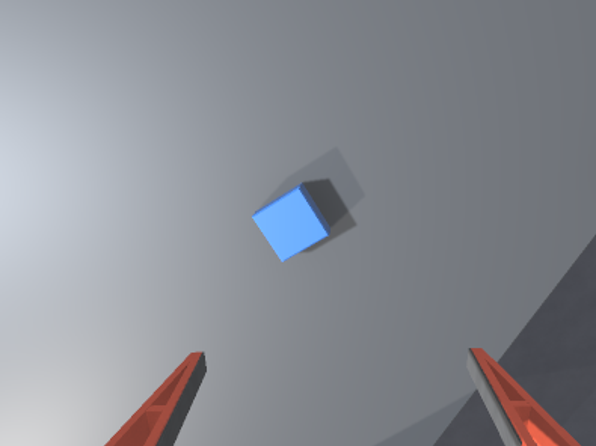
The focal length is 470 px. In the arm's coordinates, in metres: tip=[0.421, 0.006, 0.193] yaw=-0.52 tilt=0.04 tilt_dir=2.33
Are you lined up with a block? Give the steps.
Block: pixel (291, 222)
Where the gripper would land: (344, 221)
Gap right in the image ≈ -0.033 m
Gap up in the image ≈ 0.004 m
Image right, in the arm's axes = (cos(yaw), sin(yaw)) = (cos(-0.52), sin(-0.52)) = (0.868, -0.497)
Image up, in the arm's axes = (-sin(yaw), cos(yaw)) = (0.497, 0.868)
Move = gap right × image right + gap up × image up = -0.033 × (0.868, -0.497) + 0.004 × (0.497, 0.868) = (-0.027, 0.020) m
Target = tip + move = (0.421, 0.006) + (-0.027, 0.020) = (0.394, 0.026) m
Distance to move = √((-0.027)² + 0.020²) = 0.034 m
Lined up (within 0.02 m)? 0.034 ≥ 0.02, so no
